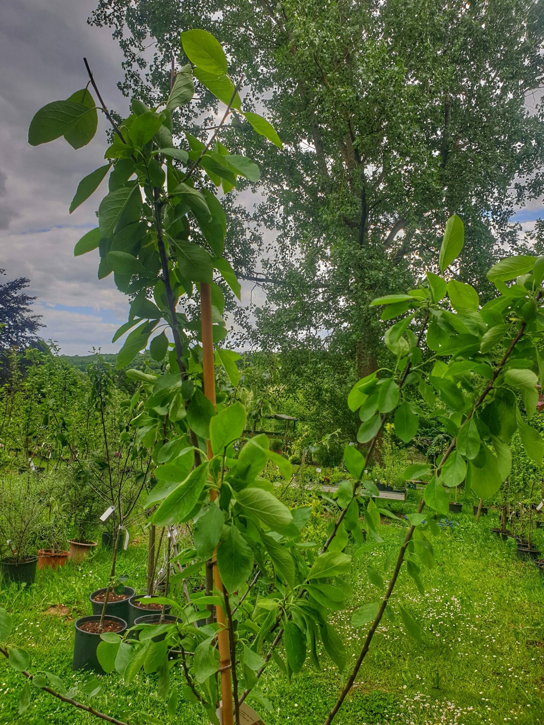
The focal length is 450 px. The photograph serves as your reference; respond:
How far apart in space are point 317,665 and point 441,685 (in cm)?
238

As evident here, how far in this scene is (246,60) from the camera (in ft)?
25.2

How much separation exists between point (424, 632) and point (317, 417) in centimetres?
434

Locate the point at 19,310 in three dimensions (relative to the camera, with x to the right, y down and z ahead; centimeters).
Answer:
(-1166, -239, 2100)

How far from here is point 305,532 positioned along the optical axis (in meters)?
3.24

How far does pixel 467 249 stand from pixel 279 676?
6753 millimetres

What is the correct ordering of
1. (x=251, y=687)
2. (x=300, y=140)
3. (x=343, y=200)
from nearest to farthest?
(x=251, y=687) → (x=343, y=200) → (x=300, y=140)

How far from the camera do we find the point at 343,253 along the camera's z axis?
6.31 meters

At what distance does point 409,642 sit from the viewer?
9.43 ft

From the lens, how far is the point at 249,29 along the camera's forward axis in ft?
25.9

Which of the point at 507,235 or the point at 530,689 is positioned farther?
the point at 507,235

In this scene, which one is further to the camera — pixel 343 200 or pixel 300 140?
pixel 300 140

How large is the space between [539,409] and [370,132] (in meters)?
5.39

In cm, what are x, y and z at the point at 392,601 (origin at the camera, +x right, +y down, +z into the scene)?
(24, 47, 90)

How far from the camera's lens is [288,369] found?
24.9 ft

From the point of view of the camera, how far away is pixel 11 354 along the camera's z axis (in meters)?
4.86

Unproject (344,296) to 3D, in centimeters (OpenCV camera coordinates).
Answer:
(118, -106, 736)

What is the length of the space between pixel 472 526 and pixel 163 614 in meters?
4.74

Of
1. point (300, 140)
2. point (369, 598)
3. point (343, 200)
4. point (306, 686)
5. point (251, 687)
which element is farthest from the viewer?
point (300, 140)

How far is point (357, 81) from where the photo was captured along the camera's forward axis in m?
5.99

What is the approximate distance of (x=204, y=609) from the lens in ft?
2.31

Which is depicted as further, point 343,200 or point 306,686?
point 343,200

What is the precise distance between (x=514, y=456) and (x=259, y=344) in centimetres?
435
